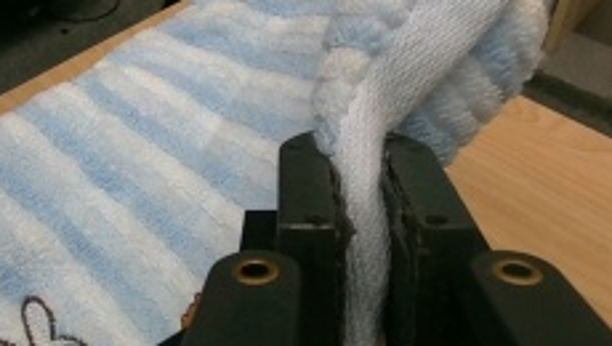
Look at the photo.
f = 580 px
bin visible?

no

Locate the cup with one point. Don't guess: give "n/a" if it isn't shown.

n/a

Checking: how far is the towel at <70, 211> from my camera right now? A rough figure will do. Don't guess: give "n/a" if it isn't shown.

135 mm

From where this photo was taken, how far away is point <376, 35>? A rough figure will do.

103 mm

